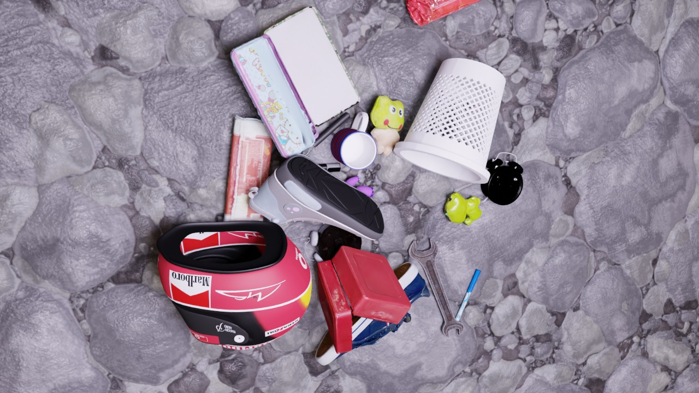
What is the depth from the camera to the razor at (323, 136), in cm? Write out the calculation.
Opposite edges: (303, 153), (348, 112)
Actual span parallel to the image plane: about 12.3 cm
Span in the image = sqrt((348 - 303)^2 + (153 - 112)^2) = 61 px
Focal length: about 500 px
Distance = focal length * actual span / span in the image = 500 * 12.3 / 61 = 100.8 cm
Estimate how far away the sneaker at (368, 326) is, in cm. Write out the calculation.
Opposite edges: (322, 365), (420, 275)
Actual span parallel to the image plane: about 29.2 cm
Span in the image = sqrt((420 - 322)^2 + (365 - 275)^2) = 133 px
Distance = focal length * actual span / span in the image = 500 * 29.2 / 133 = 109.8 cm
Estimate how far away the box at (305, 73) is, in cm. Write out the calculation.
Opposite edges: (286, 17), (340, 113)
Actual span parallel to the image plane: about 21.0 cm
Span in the image = sqrt((340 - 286)^2 + (113 - 17)^2) = 110 px
Distance = focal length * actual span / span in the image = 500 * 21.0 / 110 = 95.5 cm
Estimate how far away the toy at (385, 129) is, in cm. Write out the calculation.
Opposite edges: (393, 99), (377, 153)
Actual span parallel to the image plane: about 11.3 cm
Span in the image = sqrt((393 - 377)^2 + (153 - 99)^2) = 56 px
Distance = focal length * actual span / span in the image = 500 * 11.3 / 56 = 100.9 cm
